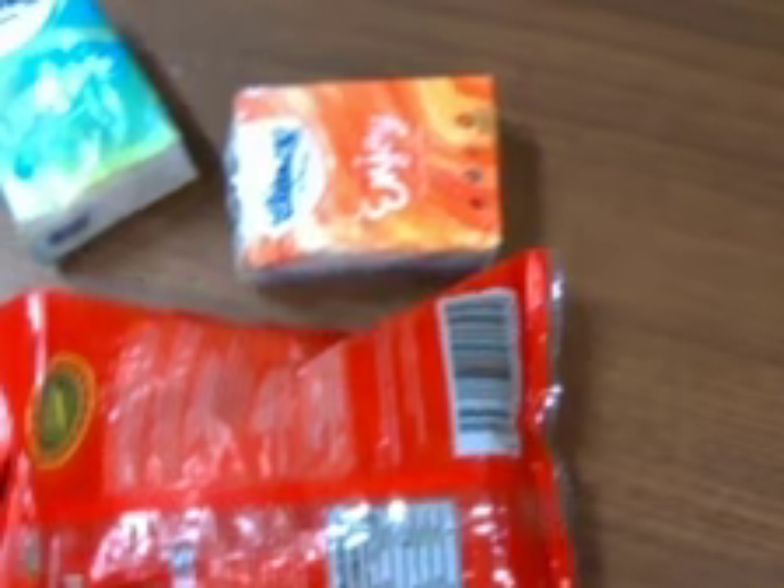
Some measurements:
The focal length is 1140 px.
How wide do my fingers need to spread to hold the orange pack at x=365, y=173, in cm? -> I'd say 7.4 centimeters.
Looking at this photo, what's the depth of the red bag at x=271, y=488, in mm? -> Depth: 277 millimeters.
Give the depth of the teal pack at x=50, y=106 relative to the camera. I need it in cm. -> It's roughly 31.7 centimeters from the lens.
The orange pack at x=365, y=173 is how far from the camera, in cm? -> 30.8 centimeters, roughly.
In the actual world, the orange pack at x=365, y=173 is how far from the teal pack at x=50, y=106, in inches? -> They're about 3.6 inches apart.
